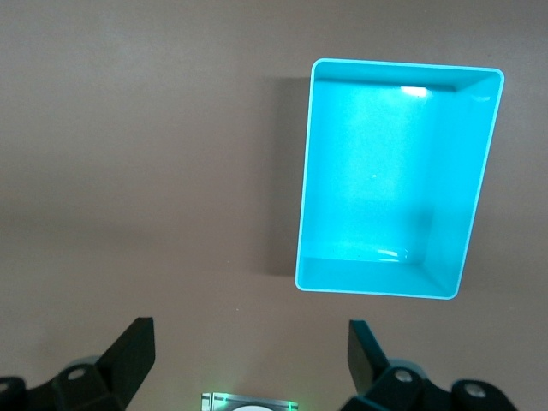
Question: i need the depth for the spot at pixel [485, 151]
Options: 0.413 meters | 0.197 meters
Answer: 0.413 meters

Question: Depth-wise, which is further back, the spot at pixel [469, 230] or the spot at pixel [431, 151]?
Options: the spot at pixel [469, 230] | the spot at pixel [431, 151]
Answer: the spot at pixel [431, 151]

Question: For the spot at pixel [86, 135] and the spot at pixel [182, 321], which is farther from the camera?
Options: the spot at pixel [182, 321] | the spot at pixel [86, 135]
Answer: the spot at pixel [182, 321]

Question: How far off is the spot at pixel [446, 336] from whoever took this picture?
Options: 0.882 meters | 0.614 meters
Answer: 0.614 meters

